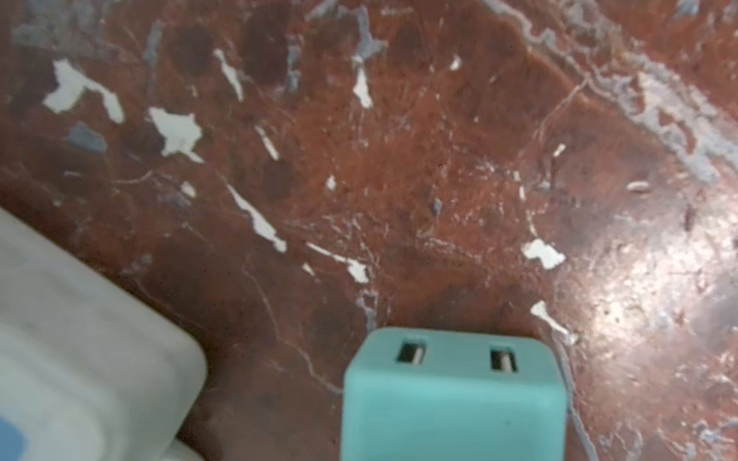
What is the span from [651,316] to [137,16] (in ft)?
0.402

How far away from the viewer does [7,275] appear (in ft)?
0.326

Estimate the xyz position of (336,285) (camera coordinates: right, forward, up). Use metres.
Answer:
(-0.006, 0.105, -0.012)

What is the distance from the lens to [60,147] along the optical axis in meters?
0.115

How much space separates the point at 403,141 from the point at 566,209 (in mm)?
37

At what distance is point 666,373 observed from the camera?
0.296 feet

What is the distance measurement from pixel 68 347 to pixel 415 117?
74mm

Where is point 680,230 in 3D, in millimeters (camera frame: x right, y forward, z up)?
(65, 85, 0)

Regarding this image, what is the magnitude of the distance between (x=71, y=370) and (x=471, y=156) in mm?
81

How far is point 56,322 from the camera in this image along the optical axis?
95 mm

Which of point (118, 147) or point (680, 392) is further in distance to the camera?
point (118, 147)

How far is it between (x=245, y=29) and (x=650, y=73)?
0.268 feet

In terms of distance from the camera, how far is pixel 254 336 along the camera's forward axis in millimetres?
112

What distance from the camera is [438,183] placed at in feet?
0.315

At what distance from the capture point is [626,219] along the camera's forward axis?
88mm

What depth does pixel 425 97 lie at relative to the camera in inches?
3.71

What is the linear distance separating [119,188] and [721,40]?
0.421 ft

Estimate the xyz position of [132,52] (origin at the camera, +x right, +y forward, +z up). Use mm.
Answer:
(-47, 107, 34)

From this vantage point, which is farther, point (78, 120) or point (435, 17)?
point (78, 120)

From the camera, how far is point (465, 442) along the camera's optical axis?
0.077 metres

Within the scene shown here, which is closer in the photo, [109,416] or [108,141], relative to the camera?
[109,416]
